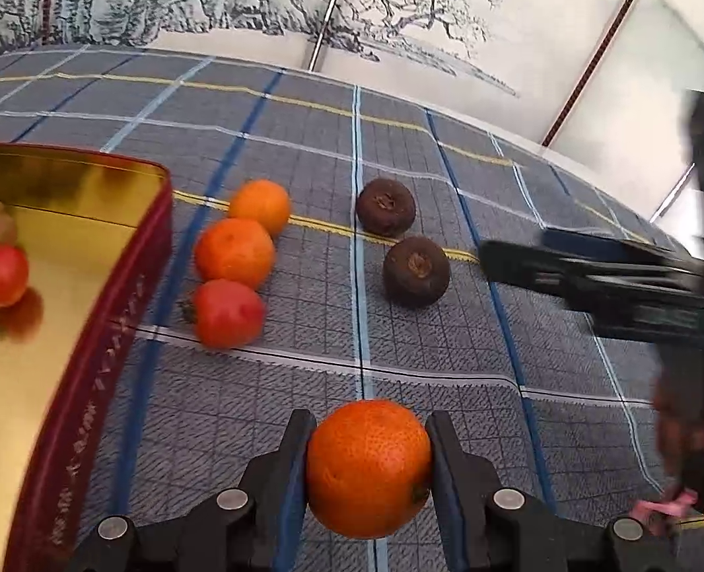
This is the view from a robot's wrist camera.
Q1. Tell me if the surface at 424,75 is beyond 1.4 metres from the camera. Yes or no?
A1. No

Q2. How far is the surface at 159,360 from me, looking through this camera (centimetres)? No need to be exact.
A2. 17 centimetres

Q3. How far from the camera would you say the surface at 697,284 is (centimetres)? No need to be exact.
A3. 11 centimetres

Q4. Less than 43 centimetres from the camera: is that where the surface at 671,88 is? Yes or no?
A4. No

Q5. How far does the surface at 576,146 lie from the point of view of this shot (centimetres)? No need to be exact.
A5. 74 centimetres

